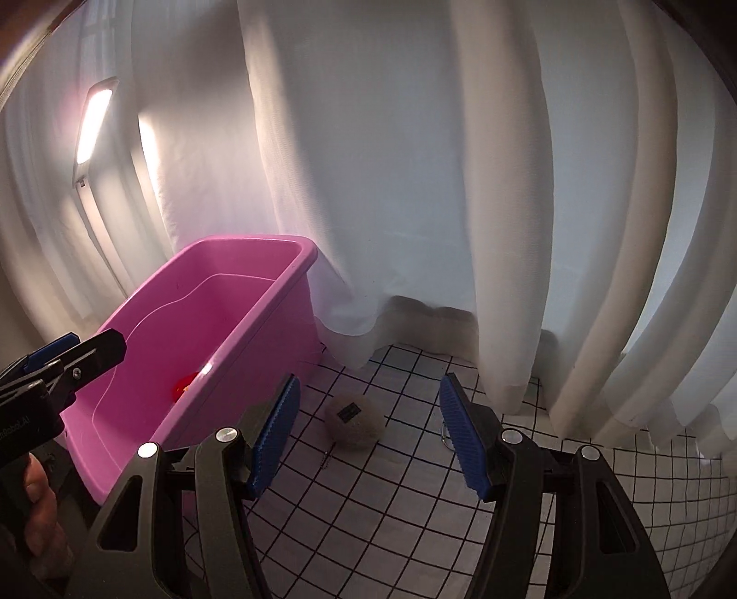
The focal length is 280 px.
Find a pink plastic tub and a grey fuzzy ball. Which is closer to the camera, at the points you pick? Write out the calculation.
Pink plastic tub: pixel (226, 310), depth ≈ 46.6 cm
Grey fuzzy ball: pixel (354, 421), depth ≈ 31.7 cm
Depths: 31.7 < 46.6
Answer: grey fuzzy ball
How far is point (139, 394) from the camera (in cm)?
32.0
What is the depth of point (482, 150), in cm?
18.8
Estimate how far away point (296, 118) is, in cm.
22.5
